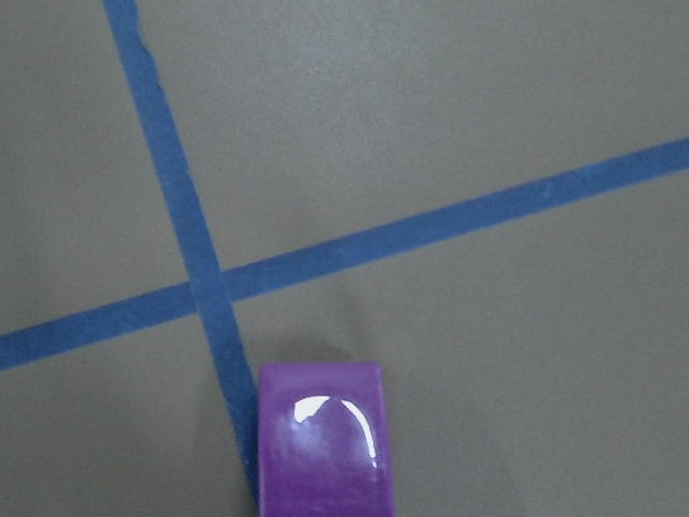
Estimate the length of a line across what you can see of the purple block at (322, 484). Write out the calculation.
Real span ~ 3.2 cm
Edge pixels: (260, 485), (391, 484)
Span in the image = sqrt((391 - 260)**2 + (485 - 484)**2) = 131 px
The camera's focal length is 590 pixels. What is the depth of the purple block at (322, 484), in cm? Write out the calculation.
Distance = focal length * real span / span in the image = 590 * 3.2 / 131 = 14.4 cm
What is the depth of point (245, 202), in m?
0.181
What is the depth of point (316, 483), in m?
0.143
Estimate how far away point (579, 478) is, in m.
0.175
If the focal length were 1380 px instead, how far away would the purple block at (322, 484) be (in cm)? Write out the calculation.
Distance = focal length * real span / span in the image = 1380 * 3.2 / 131 = 33.7 cm
